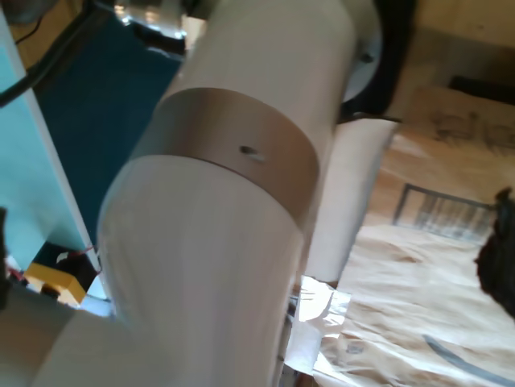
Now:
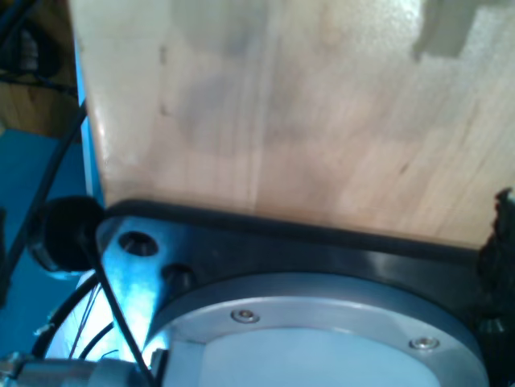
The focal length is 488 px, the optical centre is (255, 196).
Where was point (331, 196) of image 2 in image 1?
out of view
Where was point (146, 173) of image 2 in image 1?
out of view
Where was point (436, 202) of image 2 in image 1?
out of view
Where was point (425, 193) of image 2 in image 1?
out of view
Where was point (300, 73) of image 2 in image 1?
out of view
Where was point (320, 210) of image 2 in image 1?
out of view
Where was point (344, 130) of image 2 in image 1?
out of view
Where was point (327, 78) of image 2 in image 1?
out of view
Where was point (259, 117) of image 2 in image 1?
out of view
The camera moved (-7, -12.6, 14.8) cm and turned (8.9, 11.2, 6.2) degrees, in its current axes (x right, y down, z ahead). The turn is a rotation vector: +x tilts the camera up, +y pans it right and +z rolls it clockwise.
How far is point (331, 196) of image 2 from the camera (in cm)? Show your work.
In image 1: out of view, so can't triangulate
Depth by eye ~ 13.2 cm
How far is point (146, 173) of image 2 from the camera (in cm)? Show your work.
In image 1: out of view, so can't triangulate
Depth by eye ~ 13.4 cm
